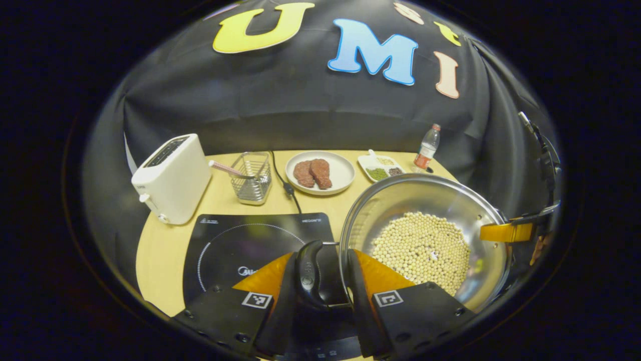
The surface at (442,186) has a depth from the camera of 22.4 cm.
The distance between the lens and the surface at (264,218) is 30.5 cm.
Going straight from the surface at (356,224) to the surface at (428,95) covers 76.6 cm.
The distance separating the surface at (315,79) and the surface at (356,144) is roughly 34.4 cm.
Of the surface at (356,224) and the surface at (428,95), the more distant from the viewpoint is the surface at (428,95).
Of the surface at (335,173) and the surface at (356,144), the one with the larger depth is the surface at (356,144).
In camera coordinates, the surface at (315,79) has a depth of 44.3 cm.
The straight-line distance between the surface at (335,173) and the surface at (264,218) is 30.2 cm.
